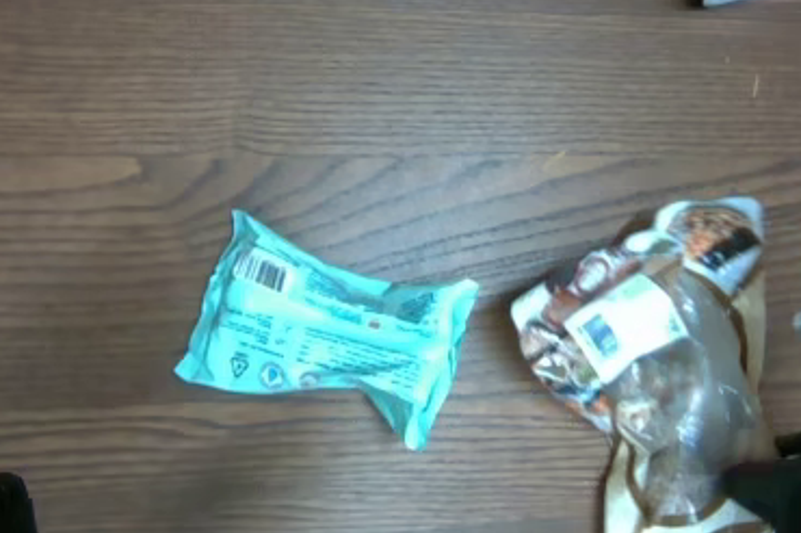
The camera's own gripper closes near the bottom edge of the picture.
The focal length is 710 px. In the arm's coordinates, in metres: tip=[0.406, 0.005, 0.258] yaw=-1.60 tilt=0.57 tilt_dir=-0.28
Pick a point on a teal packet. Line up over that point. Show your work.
Teal packet: pixel (308, 328)
Spot straight below the gripper: (311, 387)
Offset right in the picture ≈ -0.002 m
Offset up in the picture ≈ 0.028 m
Picture right, in the arm's axes = (cos(yaw), sin(yaw)) = (cos(-1.60), sin(-1.60)) = (-0.029, -1.000)
Picture up, in the arm's axes = (-sin(yaw), cos(yaw)) = (1.000, -0.029)
Move = offset right × picture right + offset up × picture up = -0.002 × (-0.029, -1.000) + 0.028 × (1.000, -0.029) = (0.028, 0.001) m
Goal = tip + move = (0.406, 0.005) + (0.028, 0.001) = (0.434, 0.006) m
Distance to move = √(0.028² + 0.001²) = 0.028 m
Lined up before the move (within 0.02 m)? 0.028 ≥ 0.02, so no
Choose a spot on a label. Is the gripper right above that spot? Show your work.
Label: pixel (624, 326)
Spot straight below the gripper: (311, 387)
Offset right in the picture ≈ 0.149 m
Offset up in the picture ≈ 0.031 m
Picture right, in the arm's axes = (cos(yaw), sin(yaw)) = (cos(-1.60), sin(-1.60)) = (-0.029, -1.000)
Picture up, in the arm's axes = (-sin(yaw), cos(yaw)) = (1.000, -0.029)
Move = offset right × picture right + offset up × picture up = 0.149 × (-0.029, -1.000) + 0.031 × (1.000, -0.029) = (0.027, -0.150) m
Goal = tip + move = (0.406, 0.005) + (0.027, -0.150) = (0.433, -0.145) m
Distance to move = √(0.027² + (-0.150)²) = 0.152 m
Lined up (within 0.02 m)? 0.152 ≥ 0.02, so no
